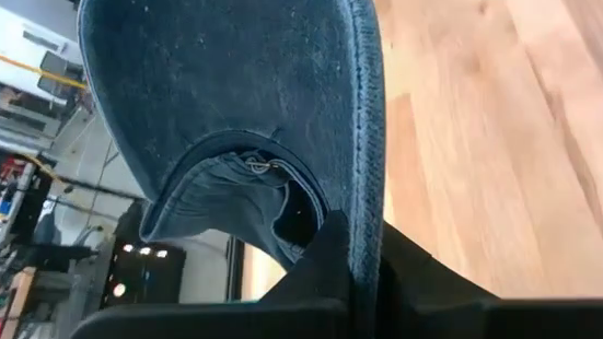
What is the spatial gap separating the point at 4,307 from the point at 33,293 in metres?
0.142

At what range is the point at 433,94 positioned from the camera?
434mm

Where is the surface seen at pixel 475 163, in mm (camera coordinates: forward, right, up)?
(368, 185, 6)

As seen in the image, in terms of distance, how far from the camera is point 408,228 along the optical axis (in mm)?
402

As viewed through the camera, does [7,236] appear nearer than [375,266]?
No

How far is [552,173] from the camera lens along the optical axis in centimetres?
31.2

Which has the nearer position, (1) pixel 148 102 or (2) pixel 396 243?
(2) pixel 396 243

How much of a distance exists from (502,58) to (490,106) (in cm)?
5.9

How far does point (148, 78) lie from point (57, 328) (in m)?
2.840

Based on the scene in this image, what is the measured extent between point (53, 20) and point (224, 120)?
6.164 m

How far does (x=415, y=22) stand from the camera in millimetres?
496

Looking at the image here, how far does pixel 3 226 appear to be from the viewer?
7.475 ft

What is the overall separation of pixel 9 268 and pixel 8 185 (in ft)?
1.758

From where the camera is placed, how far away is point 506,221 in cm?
32.9

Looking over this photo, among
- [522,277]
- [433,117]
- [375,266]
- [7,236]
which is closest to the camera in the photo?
[375,266]

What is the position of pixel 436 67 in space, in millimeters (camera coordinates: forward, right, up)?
(446, 174, 132)

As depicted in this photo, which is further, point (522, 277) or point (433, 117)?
point (433, 117)

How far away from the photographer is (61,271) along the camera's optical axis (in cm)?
246.8

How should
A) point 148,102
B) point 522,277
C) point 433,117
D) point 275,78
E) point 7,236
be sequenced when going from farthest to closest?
point 7,236, point 433,117, point 522,277, point 148,102, point 275,78

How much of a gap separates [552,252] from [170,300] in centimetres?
252.6

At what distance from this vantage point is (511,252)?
0.317 metres

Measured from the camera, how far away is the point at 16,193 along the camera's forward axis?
232.7 cm

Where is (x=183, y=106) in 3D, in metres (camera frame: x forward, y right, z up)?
(0.161, -0.053, 0.028)
